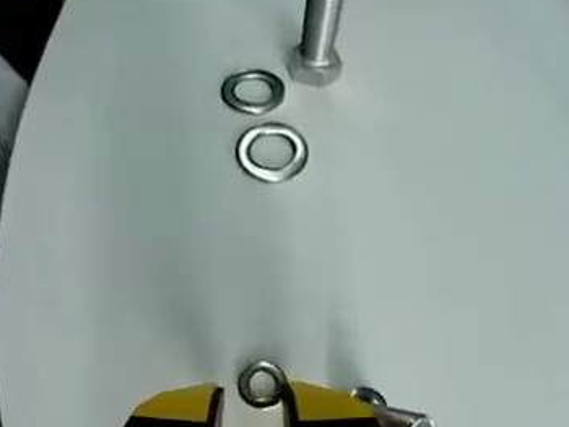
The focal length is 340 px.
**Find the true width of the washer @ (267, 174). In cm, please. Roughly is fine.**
4 cm

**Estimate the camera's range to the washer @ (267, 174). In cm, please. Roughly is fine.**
16 cm

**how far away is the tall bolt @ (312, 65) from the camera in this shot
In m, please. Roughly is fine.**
0.17 m

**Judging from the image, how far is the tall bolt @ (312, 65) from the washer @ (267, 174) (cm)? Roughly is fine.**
7 cm

